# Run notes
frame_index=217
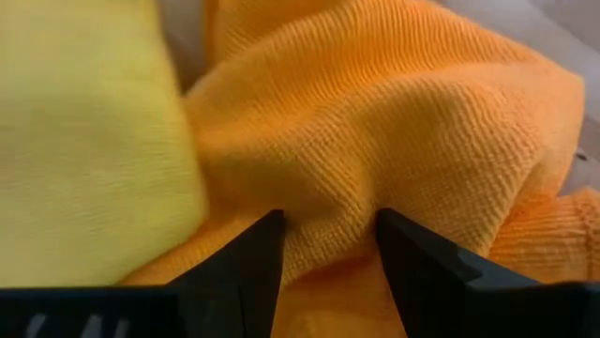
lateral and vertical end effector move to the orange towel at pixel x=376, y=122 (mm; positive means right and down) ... (12, -36)
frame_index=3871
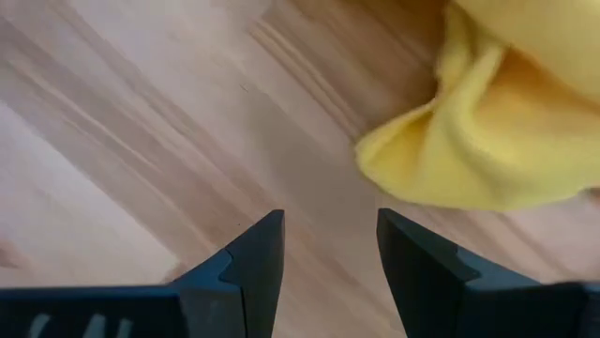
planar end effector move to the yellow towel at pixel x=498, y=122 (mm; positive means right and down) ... (69, -30)
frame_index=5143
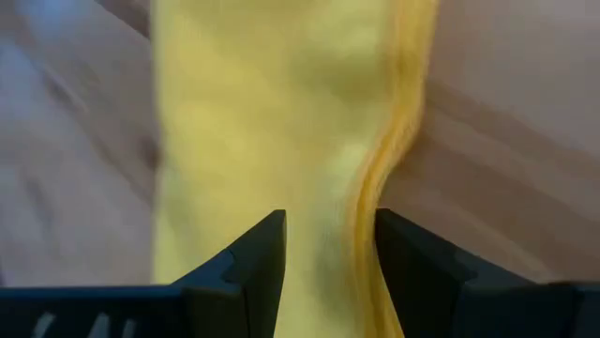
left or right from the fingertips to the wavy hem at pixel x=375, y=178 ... right
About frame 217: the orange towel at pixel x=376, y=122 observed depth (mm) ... 94
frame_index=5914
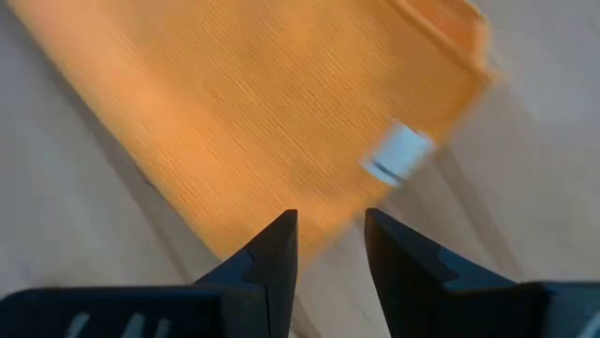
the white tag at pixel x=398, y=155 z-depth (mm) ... 140
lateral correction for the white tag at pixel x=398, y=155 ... right
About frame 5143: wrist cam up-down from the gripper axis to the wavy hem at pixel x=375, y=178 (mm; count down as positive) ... -10
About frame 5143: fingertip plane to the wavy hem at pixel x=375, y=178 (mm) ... 15
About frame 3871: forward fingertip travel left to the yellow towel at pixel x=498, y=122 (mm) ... 27
